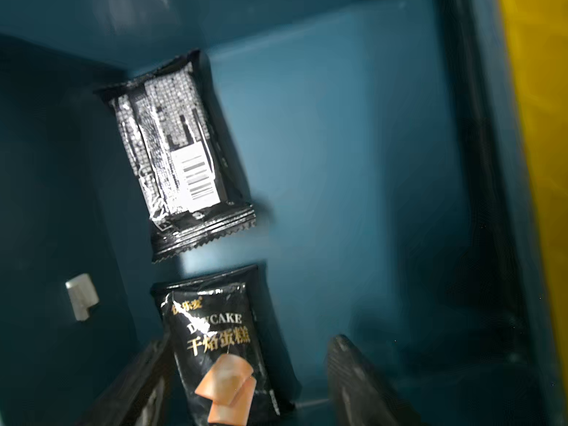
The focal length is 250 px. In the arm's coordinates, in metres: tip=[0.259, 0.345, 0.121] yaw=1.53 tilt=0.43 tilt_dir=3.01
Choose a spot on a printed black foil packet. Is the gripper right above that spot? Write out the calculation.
Printed black foil packet: at (228, 354)
Where the gripper would land: (249, 318)
Error right in the picture ≈ -0.009 m
Error up in the picture ≈ -0.016 m
Picture right, in the arm's axes = (cos(yaw), sin(yaw)) = (cos(1.53), sin(1.53)) = (0.041, 0.999)
Picture up, in the arm's axes = (-sin(yaw), cos(yaw)) = (-0.999, 0.041)
Move = error right * picture right + error up * picture up = -0.009 * (0.041, 0.999) + (-0.016) * (-0.999, 0.041) = (0.016, -0.010) m
New position = tip + move = (0.259, 0.345) + (0.016, -0.010) = (0.275, 0.335) m
Distance to move = sqrt(0.016^2 + (-0.010)^2) = 0.019 m
Lined up (within 0.02 m)? 0.019 < 0.02, so yes
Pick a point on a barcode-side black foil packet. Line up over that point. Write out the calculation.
Barcode-side black foil packet: at (179, 156)
Where the gripper would land: (249, 318)
Error right in the picture ≈ -0.034 m
Error up in the picture ≈ 0.072 m
Picture right, in the arm's axes = (cos(yaw), sin(yaw)) = (cos(1.53), sin(1.53)) = (0.041, 0.999)
Picture up, in the arm's axes = (-sin(yaw), cos(yaw)) = (-0.999, 0.041)
Move = error right * picture right + error up * picture up = -0.034 * (0.041, 0.999) + 0.072 * (-0.999, 0.041) = (-0.073, -0.031) m
New position = tip + move = (0.259, 0.345) + (-0.073, -0.031) = (0.186, 0.314) m
Distance to move = sqrt((-0.073)^2 + (-0.031)^2) = 0.079 m
Lined up before moving (within 0.02 m)? 0.079 >= 0.02, so no
